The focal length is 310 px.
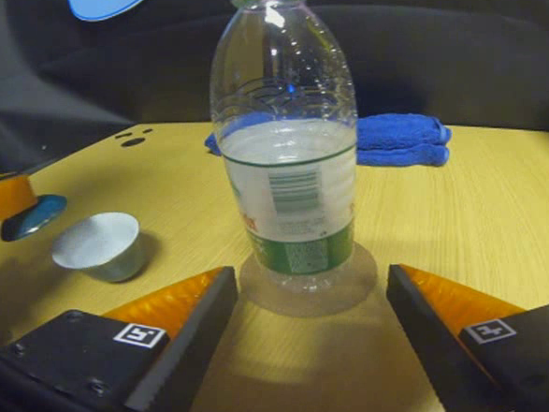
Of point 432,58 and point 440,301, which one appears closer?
point 440,301

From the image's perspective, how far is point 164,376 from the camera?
68mm

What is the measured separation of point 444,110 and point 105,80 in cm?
78.9

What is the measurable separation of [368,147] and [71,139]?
770 millimetres

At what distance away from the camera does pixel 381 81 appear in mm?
492

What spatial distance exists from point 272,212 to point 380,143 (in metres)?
0.315

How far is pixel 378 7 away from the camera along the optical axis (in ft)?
1.284

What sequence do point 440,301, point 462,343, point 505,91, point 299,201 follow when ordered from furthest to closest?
point 505,91, point 299,201, point 440,301, point 462,343

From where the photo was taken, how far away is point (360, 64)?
0.482 meters

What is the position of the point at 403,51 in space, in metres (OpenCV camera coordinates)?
(0.220, -0.304, 0.438)

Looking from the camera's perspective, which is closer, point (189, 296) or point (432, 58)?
point (189, 296)

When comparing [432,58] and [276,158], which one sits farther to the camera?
[432,58]

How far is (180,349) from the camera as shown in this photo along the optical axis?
0.083 metres

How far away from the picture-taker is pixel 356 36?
0.444 meters

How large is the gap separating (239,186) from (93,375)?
0.119 m

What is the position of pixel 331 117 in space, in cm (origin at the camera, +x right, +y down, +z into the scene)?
(2.5, -4.4, 12.9)

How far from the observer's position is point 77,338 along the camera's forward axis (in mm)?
72

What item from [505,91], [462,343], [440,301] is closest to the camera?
[462,343]

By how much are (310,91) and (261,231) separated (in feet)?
0.283

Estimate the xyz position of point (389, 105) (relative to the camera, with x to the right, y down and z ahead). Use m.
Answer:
(0.214, -0.214, 0.521)

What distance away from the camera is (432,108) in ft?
1.629

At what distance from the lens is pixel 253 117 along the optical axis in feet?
0.421

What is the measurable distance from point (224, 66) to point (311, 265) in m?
0.128
